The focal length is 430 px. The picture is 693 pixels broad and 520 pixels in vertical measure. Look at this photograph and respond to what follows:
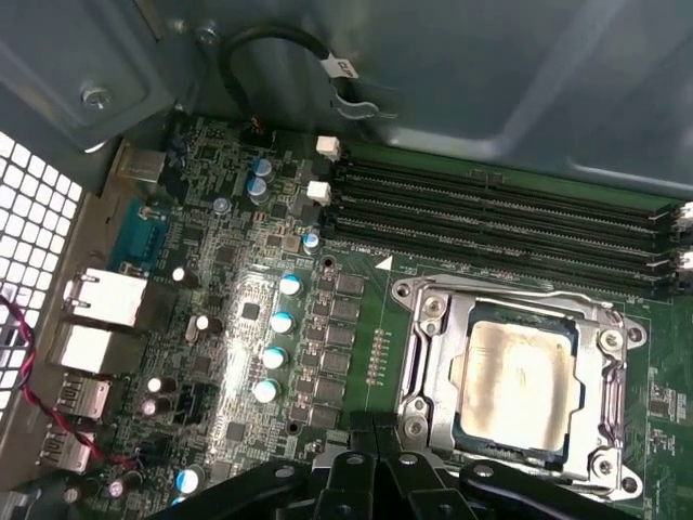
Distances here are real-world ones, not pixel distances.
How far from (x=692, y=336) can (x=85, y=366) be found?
0.228 metres

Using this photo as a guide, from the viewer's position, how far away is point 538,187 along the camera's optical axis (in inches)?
7.24

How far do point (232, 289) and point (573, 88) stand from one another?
5.62 inches

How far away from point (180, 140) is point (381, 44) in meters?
0.098

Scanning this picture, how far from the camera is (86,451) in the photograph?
0.148 m

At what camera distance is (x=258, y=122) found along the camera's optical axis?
0.582 feet

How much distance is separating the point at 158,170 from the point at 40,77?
55 millimetres

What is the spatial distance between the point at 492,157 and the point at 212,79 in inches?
4.70

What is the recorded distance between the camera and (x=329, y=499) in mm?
90

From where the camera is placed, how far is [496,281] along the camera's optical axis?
17.5cm

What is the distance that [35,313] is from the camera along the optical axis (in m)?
0.135

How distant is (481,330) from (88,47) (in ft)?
0.504

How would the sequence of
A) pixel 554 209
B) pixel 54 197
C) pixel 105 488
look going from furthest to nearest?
pixel 554 209, pixel 105 488, pixel 54 197

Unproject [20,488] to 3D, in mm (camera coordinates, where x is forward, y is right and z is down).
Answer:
(138, -105, 72)

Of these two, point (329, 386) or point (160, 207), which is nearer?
point (329, 386)

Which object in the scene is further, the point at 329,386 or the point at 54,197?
the point at 329,386

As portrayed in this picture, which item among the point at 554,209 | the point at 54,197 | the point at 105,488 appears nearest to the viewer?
the point at 54,197

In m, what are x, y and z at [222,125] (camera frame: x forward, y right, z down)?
(0.194, -0.055, -0.063)

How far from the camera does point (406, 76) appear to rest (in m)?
0.152

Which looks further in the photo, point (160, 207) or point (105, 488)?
point (160, 207)

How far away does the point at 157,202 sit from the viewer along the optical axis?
18.2 centimetres

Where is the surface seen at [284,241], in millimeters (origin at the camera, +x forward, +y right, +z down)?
(178, -25, -10)

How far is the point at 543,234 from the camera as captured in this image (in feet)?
0.588
